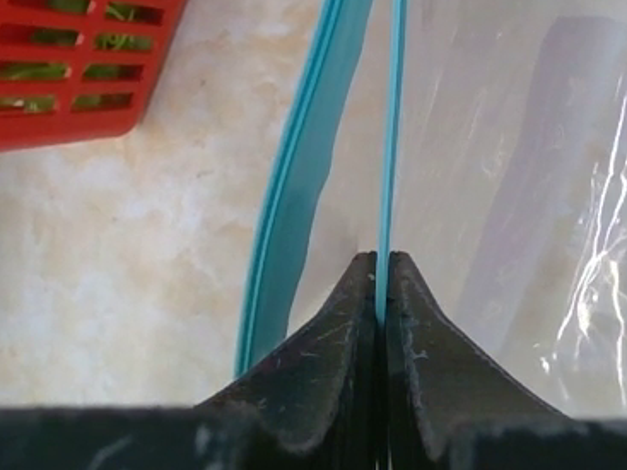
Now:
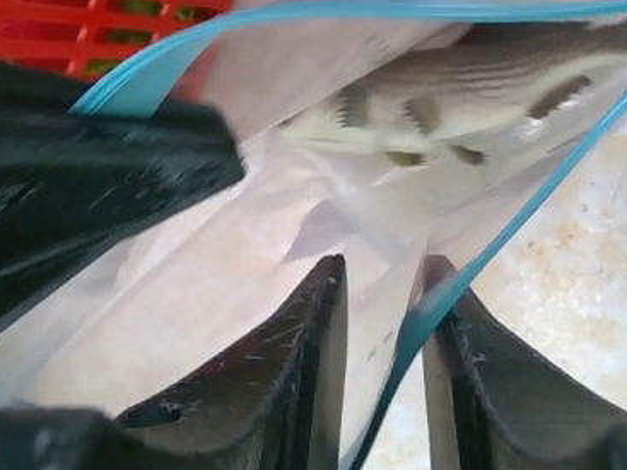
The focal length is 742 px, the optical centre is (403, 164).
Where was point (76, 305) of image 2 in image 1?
[10, 339]
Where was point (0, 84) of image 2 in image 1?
moved
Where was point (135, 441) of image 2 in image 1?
on the gripper
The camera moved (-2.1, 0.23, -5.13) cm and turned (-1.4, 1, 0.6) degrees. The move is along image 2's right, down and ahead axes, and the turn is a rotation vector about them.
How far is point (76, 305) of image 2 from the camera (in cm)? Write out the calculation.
Same point in image 1: (10, 339)
Lens distortion: small
Corrected for the turn = (10, 339) rotated by (1.4, -1, -0.6) degrees = (-3, 326)
Shift in x = -3 - 76 = -79 px
Pixels from centre = -3 - 403 = -406 px
Depth = (focal length * move right - pixels from centre * move ahead) / shift = (742 * (-2.1) - (-406) * (-5.13)) / (-79) = (-1558.2 - 2082.78) / (-79) = -3640.98 / (-79) = 46.1 cm
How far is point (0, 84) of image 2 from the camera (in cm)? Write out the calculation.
Same point in image 1: it moved, so can't triangulate
Depth: about 11.1 cm
